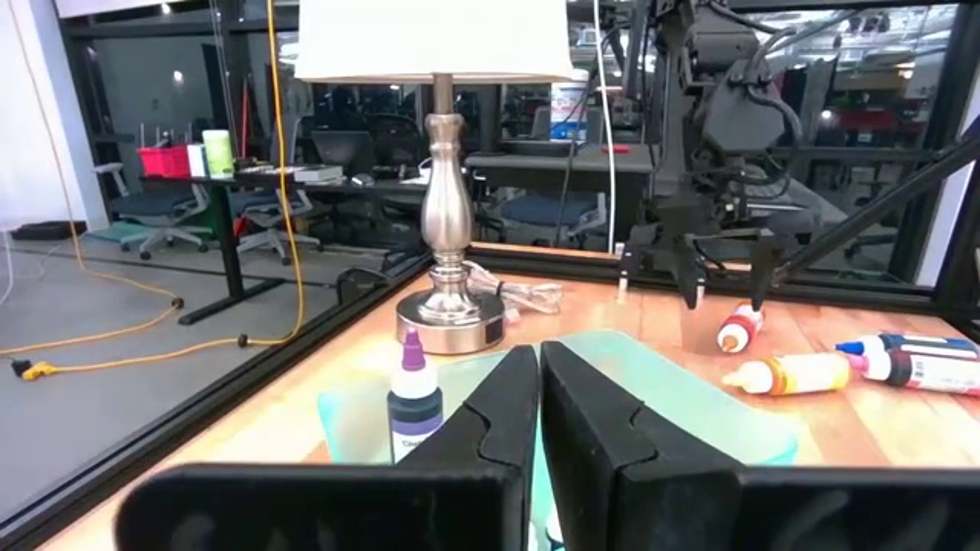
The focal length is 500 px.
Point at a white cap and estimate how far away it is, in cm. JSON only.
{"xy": [754, 375], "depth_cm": 44.1}
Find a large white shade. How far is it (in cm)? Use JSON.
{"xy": [372, 40], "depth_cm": 47.2}
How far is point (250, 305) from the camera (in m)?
2.44
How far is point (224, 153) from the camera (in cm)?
216.5
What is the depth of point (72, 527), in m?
0.30
